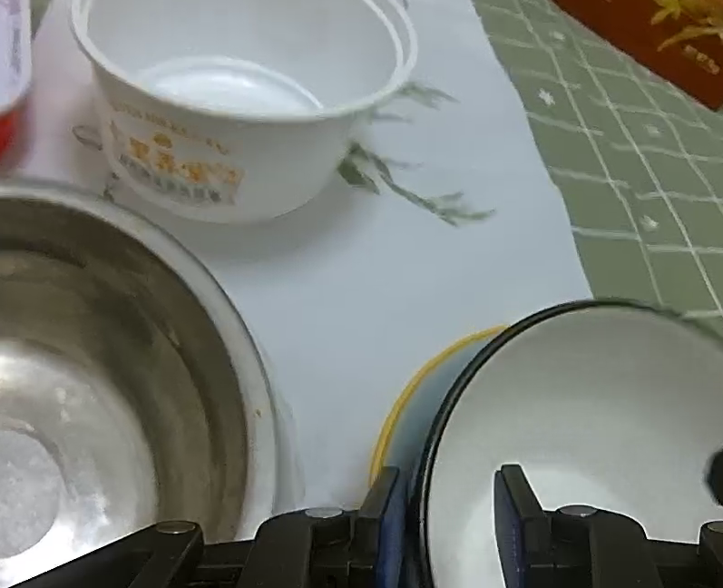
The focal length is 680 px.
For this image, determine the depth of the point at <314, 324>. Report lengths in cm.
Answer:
About 26.7 centimeters.
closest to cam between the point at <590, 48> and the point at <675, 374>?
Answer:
The point at <675, 374>.
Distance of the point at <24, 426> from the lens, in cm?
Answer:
About 20.4 centimeters.
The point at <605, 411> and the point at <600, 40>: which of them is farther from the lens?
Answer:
The point at <600, 40>.
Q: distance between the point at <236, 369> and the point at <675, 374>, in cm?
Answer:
About 12.2 centimeters.
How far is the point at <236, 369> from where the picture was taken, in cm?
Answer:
About 18.5 centimeters.
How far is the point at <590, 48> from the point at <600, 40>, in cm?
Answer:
About 3.6 centimeters.
